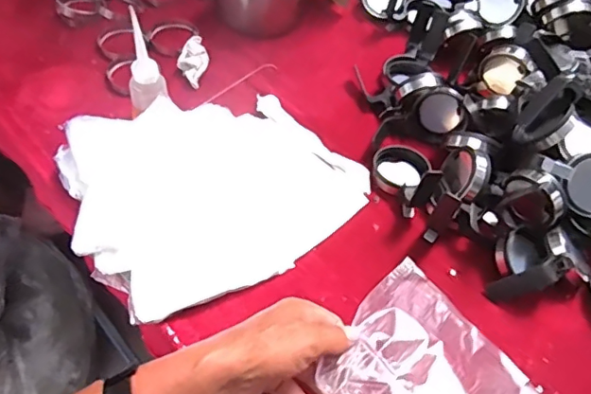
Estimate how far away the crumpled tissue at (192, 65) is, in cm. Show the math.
Edge pixels: (194, 34), (197, 89)
Physical size ≈ 7.6 cm
Size in pixels = √((197 - 194)² + (89 - 34)²) = 55 px
Focal length ≈ 530 px
Depth = focal length × physical size / size in pixels = 530 × 7.6 / 55 = 73.2 cm
